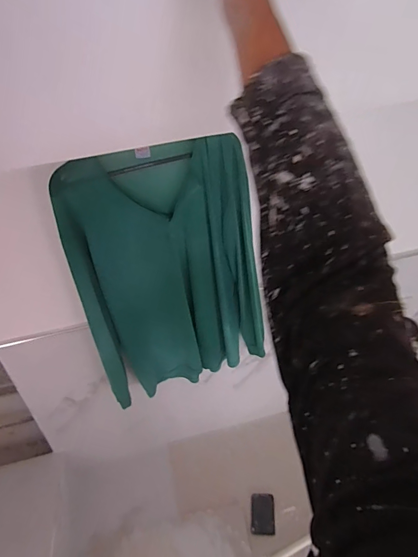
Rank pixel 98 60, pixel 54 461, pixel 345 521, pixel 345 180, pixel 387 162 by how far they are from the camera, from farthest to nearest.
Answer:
pixel 387 162 > pixel 54 461 > pixel 98 60 > pixel 345 180 > pixel 345 521

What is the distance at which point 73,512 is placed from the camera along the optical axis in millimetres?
1234

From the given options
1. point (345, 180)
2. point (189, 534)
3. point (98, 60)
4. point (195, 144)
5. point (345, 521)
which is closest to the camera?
point (345, 521)

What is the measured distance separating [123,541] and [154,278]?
2.758 feet

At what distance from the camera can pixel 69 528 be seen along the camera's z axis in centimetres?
120.8

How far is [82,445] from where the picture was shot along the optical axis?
4.105ft

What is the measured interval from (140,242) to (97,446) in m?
0.766

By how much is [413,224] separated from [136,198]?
116.5 centimetres

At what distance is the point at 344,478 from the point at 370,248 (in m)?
0.141

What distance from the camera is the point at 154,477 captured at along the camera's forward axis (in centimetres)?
130.9

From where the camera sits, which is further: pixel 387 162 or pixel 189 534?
pixel 387 162

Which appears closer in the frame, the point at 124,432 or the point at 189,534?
the point at 189,534

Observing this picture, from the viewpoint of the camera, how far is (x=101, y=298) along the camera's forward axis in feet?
3.136

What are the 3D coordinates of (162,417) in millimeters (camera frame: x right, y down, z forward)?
(-163, 483, 1308)

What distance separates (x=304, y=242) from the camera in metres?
0.270

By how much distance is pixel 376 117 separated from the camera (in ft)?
4.565

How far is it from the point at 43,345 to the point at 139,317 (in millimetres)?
367

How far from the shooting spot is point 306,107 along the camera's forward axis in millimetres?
273

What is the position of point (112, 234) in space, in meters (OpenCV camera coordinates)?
(-0.230, -0.103, 0.892)

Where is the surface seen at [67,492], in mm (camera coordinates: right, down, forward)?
(-463, 701, 1234)

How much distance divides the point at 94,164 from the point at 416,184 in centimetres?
124.0

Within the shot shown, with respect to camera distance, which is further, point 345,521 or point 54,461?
point 54,461

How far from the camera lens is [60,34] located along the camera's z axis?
0.423 metres
